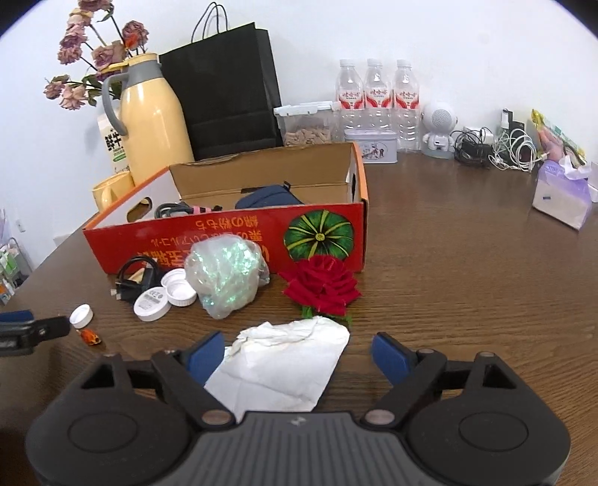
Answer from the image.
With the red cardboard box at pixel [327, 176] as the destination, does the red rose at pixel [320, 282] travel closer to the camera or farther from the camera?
Farther
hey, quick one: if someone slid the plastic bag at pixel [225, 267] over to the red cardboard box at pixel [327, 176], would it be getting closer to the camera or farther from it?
Farther
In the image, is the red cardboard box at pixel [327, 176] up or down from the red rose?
Up
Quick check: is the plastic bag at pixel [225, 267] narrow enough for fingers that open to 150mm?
Yep
